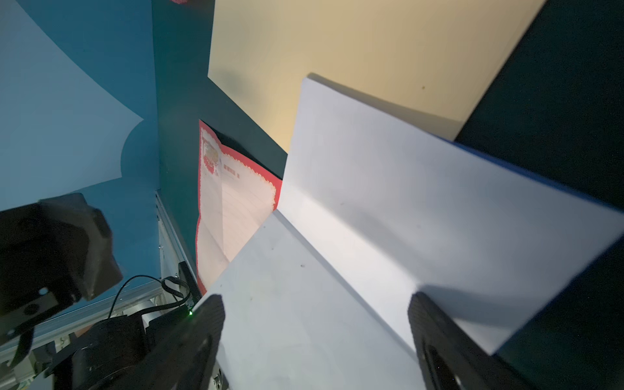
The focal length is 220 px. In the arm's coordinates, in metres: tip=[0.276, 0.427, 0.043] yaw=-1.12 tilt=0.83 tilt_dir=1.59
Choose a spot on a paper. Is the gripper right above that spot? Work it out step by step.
Paper: pixel (414, 215)
Spot straight below the gripper: (356, 277)
Gap right in the picture ≈ 0.029 m
Gap up in the picture ≈ 0.038 m
Picture right, in the arm's axes = (cos(yaw), sin(yaw)) = (cos(-1.12), sin(-1.12)) = (0.436, -0.900)
Picture up, in the arm's axes = (-sin(yaw), cos(yaw)) = (0.900, 0.436)
Move = gap right × picture right + gap up × picture up = 0.029 × (0.436, -0.900) + 0.038 × (0.900, 0.436) = (0.047, -0.010) m
Goal = tip + move = (0.276, 0.427) + (0.047, -0.010) = (0.323, 0.417) m
Distance to move = √(0.047² + (-0.010)²) = 0.048 m
Lined up (within 0.02 m)? 0.048 ≥ 0.02, so no
